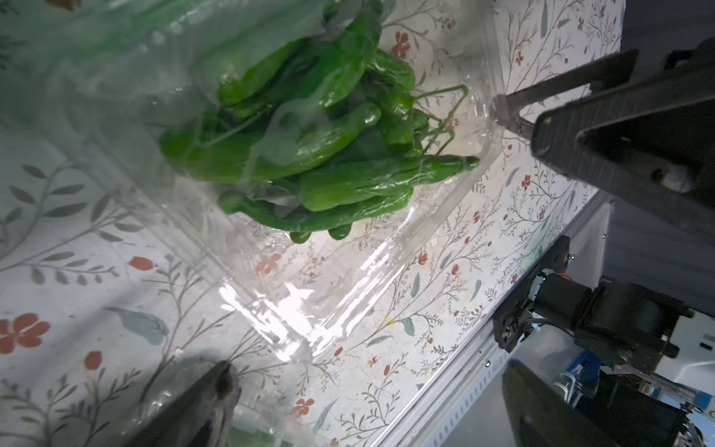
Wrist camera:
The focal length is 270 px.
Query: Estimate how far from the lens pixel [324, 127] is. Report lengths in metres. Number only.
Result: 0.122
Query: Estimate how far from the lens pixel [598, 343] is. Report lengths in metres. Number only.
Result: 0.327
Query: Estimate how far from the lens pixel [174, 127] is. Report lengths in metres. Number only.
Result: 0.131
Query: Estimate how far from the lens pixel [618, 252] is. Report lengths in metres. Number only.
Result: 0.592
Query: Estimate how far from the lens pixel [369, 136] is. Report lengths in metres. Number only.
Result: 0.135
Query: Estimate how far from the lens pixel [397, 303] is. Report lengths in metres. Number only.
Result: 0.255
